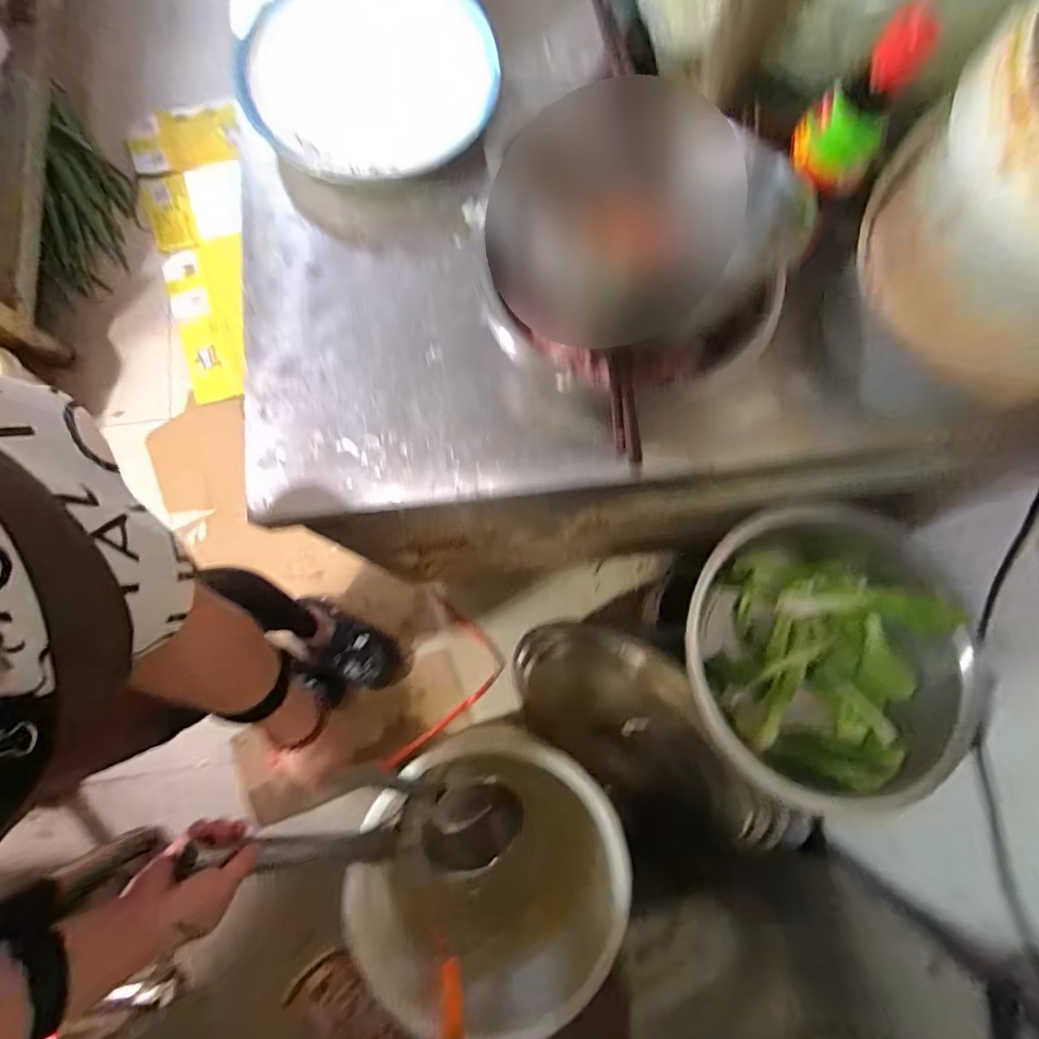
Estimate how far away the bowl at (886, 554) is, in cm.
68.6
